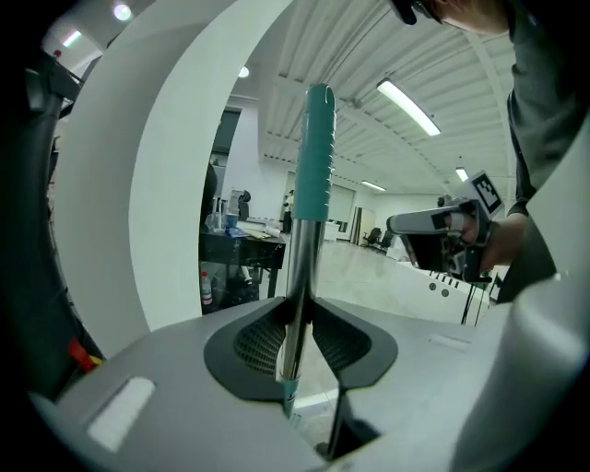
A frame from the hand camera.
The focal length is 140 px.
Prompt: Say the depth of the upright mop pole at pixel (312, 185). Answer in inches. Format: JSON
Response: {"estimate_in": 4.1}

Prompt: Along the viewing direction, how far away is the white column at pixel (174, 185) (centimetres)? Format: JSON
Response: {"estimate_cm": 15.8}

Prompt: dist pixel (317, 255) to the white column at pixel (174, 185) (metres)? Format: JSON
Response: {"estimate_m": 0.219}

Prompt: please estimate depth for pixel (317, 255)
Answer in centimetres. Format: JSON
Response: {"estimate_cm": 10.7}

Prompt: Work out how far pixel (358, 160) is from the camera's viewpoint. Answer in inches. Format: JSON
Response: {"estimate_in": 144.5}

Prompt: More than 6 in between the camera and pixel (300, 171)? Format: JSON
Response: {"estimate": false}

